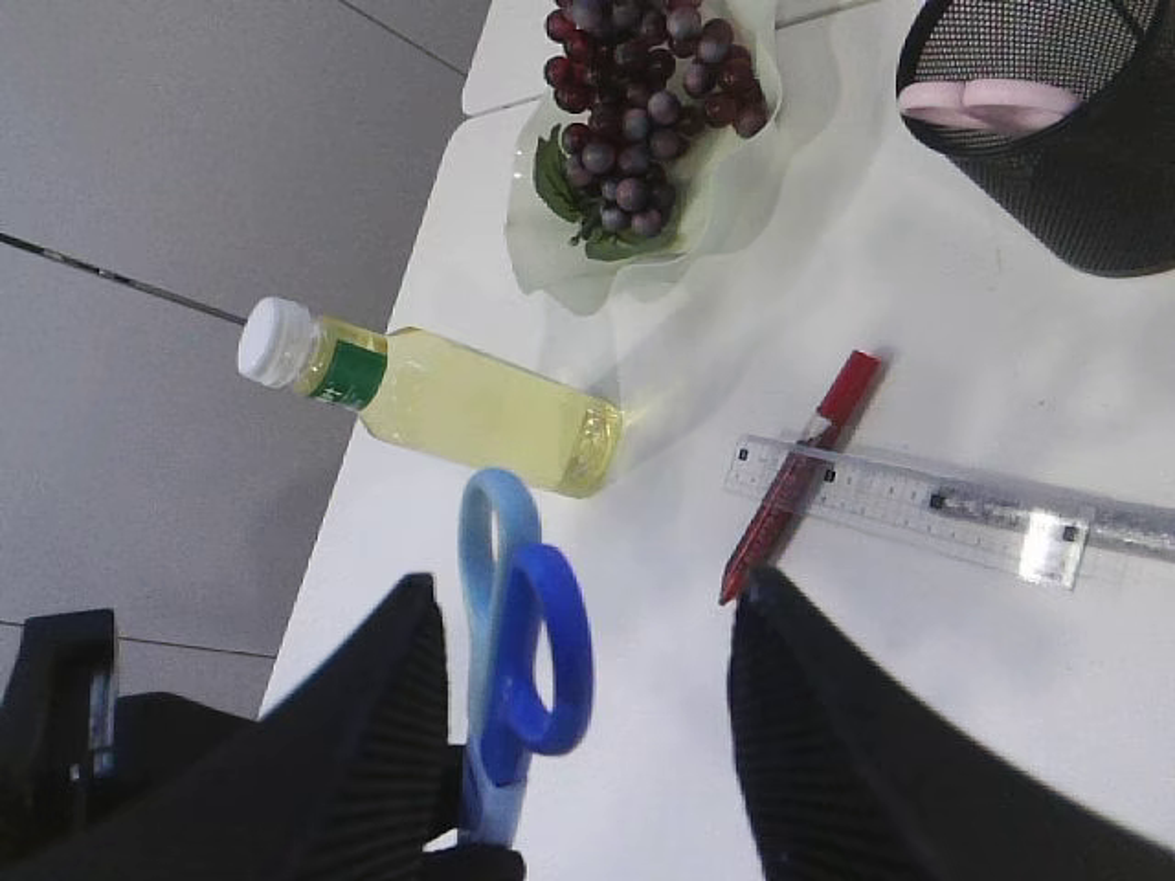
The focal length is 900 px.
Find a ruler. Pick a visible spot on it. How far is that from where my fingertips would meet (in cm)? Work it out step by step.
Where the fingertips would meet: pixel (581, 593), depth ≈ 12.1 cm
Ruler: pixel (1041, 533), depth ≈ 32.1 cm
Forward = object depth - fingertip depth = 32.1 - 12.1 = 20.0 cm
Right of the fingertips ≈ 16.1 cm
Down from the fingertips ≈ 2.0 cm
Total distance = √(forward² + right² + down²) = √(20.0² + 16.1² + 2.0²) = 25.8 cm
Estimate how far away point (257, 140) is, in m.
1.076
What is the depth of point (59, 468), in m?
0.995
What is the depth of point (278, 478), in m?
1.139
